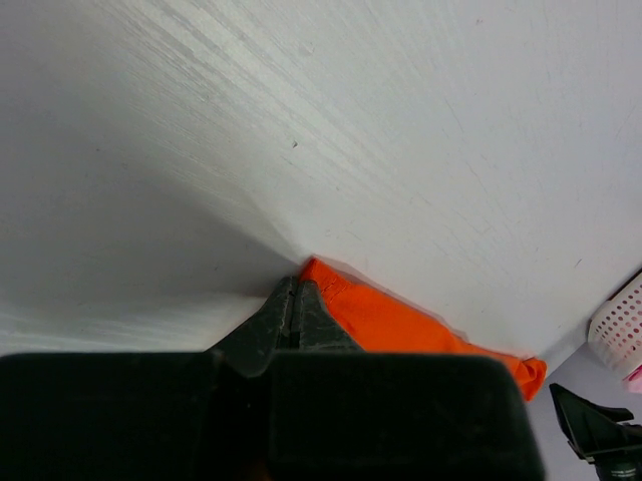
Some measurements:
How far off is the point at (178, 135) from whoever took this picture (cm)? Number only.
9.3
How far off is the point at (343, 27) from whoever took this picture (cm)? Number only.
9.8
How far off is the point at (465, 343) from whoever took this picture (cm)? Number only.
33.1
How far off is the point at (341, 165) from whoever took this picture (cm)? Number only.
12.7
